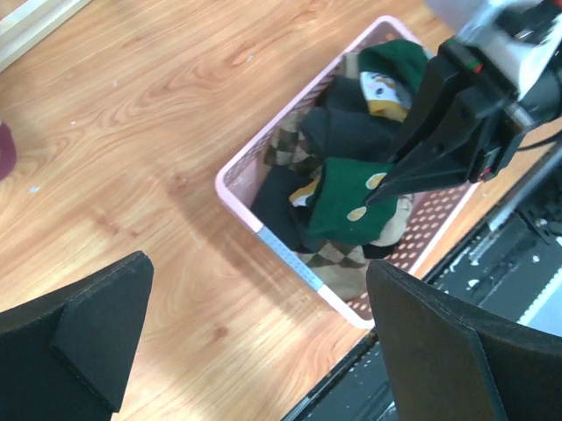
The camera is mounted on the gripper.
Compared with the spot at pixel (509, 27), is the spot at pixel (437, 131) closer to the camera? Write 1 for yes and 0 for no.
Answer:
0
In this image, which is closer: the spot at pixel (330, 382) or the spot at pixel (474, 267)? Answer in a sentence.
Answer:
When the spot at pixel (330, 382) and the spot at pixel (474, 267) are compared by distance to the camera, the closer is the spot at pixel (330, 382).
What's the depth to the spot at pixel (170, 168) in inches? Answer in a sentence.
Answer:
The camera sees the spot at pixel (170, 168) at a depth of 16.6 inches.
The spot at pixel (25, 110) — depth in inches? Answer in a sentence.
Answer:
In this image, the depth of the spot at pixel (25, 110) is roughly 15.3 inches.
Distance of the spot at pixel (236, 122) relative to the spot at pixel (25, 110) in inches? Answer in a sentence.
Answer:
A string stretched from the spot at pixel (25, 110) to the spot at pixel (236, 122) would measure 9.0 inches.
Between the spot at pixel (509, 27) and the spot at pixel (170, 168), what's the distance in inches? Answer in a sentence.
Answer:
In the real scene, the spot at pixel (509, 27) and the spot at pixel (170, 168) are separated by 13.0 inches, point to point.
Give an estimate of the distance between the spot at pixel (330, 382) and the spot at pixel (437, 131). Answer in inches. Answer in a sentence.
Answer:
The spot at pixel (330, 382) and the spot at pixel (437, 131) are 12.1 inches apart.
